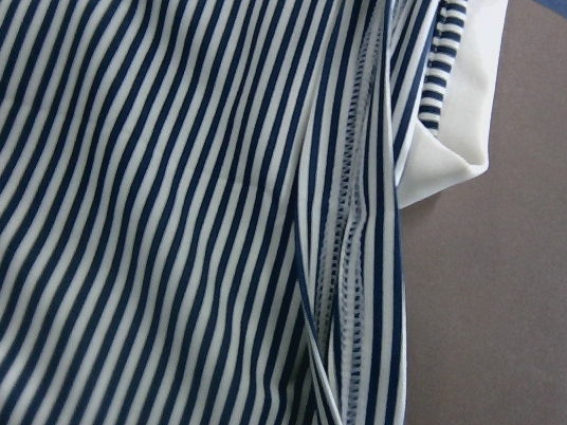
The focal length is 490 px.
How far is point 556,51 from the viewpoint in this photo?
0.22 metres

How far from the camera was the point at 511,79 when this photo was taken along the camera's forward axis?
0.21 metres

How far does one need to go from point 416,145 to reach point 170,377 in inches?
4.49

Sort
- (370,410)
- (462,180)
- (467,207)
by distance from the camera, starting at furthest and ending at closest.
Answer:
(467,207)
(462,180)
(370,410)

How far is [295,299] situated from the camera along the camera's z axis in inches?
6.58

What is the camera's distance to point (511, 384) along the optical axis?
0.596ft

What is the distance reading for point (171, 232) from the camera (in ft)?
0.54

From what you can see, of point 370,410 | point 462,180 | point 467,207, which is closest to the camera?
point 370,410

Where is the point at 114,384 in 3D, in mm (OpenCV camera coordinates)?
(-53, 54, 155)

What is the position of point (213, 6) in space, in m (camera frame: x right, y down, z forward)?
(-0.026, -0.077, 0.186)

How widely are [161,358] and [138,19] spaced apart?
121mm

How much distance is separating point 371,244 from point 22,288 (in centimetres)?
11.1

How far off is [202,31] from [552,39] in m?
0.16

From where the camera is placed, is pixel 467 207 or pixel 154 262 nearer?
pixel 154 262

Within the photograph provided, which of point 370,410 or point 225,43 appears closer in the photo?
point 370,410

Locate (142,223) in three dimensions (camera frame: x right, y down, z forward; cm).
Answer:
(-4.7, 0.4, 16.4)

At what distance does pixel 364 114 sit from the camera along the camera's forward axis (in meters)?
0.17

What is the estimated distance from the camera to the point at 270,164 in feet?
0.57

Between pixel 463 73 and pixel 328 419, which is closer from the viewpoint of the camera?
pixel 328 419

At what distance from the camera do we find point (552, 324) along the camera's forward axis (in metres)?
0.19

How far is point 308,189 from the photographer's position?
6.67 inches

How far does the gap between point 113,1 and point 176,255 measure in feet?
0.32
